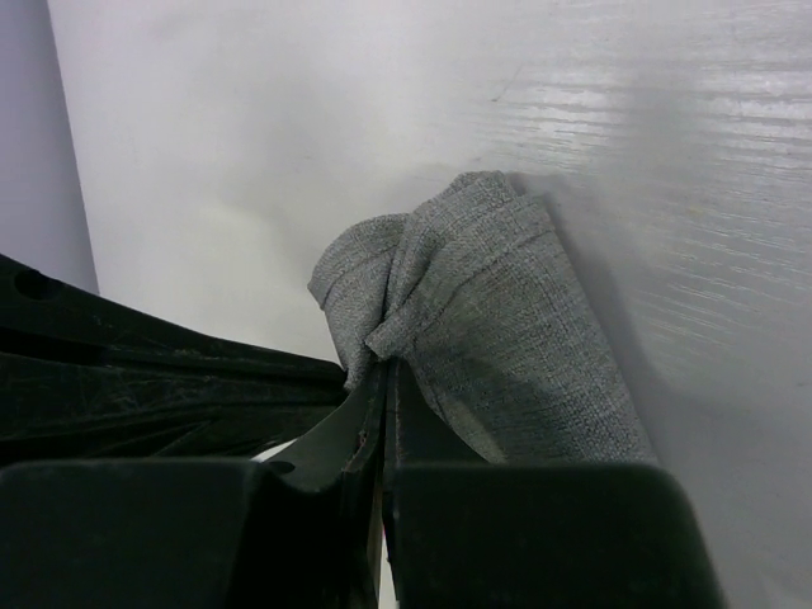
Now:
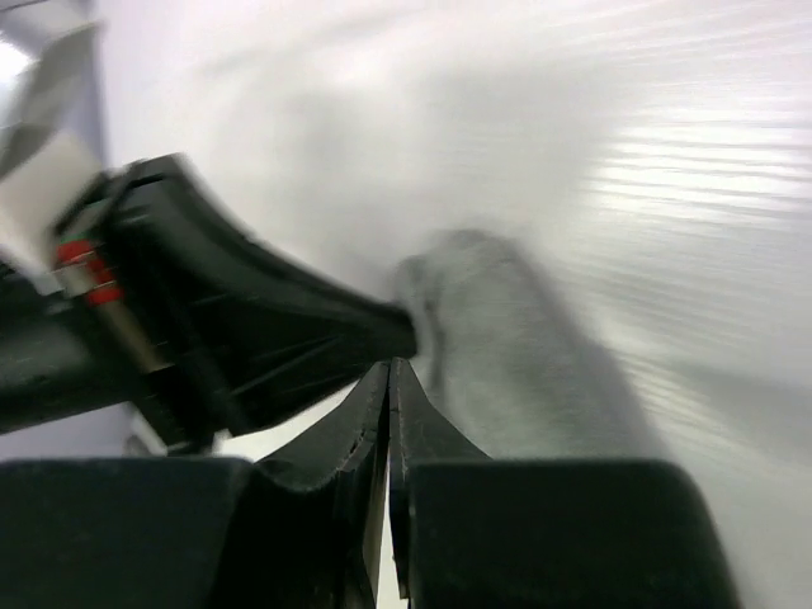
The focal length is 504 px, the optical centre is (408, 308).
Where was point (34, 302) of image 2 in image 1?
moved
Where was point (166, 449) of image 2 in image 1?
moved
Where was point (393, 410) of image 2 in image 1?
on the gripper
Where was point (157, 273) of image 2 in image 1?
moved
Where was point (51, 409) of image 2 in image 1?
moved
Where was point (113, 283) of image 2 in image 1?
moved
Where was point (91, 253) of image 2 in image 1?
moved
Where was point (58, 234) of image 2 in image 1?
moved
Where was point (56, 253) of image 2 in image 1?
moved
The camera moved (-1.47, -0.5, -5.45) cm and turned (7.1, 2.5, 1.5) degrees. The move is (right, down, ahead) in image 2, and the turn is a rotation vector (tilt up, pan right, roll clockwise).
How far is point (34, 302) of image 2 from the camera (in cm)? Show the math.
In image 1: it moved, so can't triangulate
Estimated depth ≈ 15.4 cm
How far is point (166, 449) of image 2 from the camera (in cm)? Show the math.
In image 1: it moved, so can't triangulate
Estimated depth ≈ 17.4 cm
